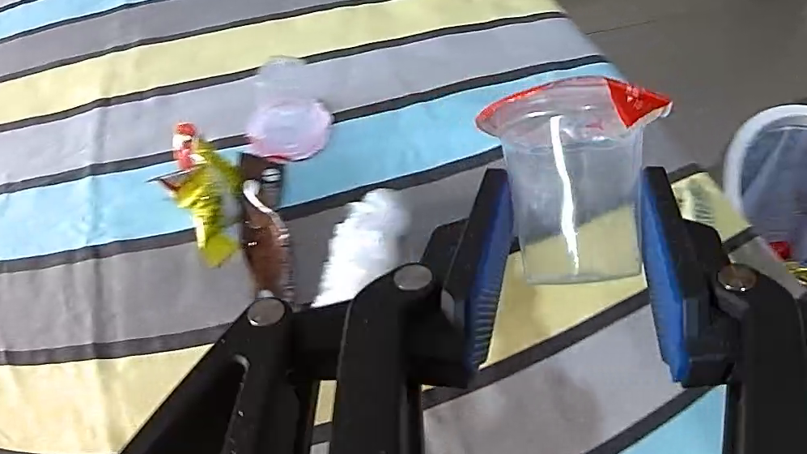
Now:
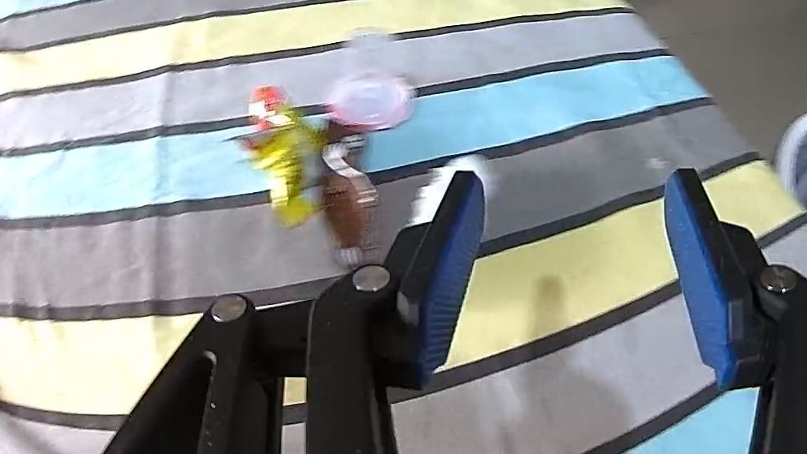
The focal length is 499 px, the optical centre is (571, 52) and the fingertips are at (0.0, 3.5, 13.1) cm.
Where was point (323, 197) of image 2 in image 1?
[243, 234]
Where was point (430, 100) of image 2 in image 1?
[349, 125]
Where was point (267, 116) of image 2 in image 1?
[186, 152]
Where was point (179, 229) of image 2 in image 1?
[114, 271]
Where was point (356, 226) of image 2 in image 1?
[275, 266]
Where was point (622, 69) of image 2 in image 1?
[552, 80]
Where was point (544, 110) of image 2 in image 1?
[466, 130]
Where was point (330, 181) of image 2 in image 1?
[251, 217]
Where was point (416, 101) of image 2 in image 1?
[334, 128]
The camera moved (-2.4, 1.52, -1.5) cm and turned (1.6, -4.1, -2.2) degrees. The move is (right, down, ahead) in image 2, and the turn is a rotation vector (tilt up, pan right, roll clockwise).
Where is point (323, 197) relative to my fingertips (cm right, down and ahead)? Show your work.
Match in image 1: (243, 234)
Lens distortion: too large to triangulate
Depth ≈ 20.1 cm
Right of the camera ≈ -11.3 cm
Down from the camera ≈ 6.6 cm
Offset = (right, down, depth) - fingertips = (-11.3, 6.6, 20.1) - (0.0, 3.5, 13.1) = (-11.3, 3.1, 7.0) cm
Would closing now pinch that exact spot? no
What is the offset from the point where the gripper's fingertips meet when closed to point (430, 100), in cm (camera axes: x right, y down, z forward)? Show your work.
Match in image 1: (349, 125)
Lens distortion: too large to triangulate
Depth ≈ 27.1 cm
Right of the camera ≈ -7.9 cm
Down from the camera ≈ 2.7 cm
Offset = (right, down, depth) - fingertips = (-7.9, 2.7, 27.1) - (0.0, 3.5, 13.1) = (-7.9, -0.8, 14.0) cm
Would closing now pinch that exact spot? no
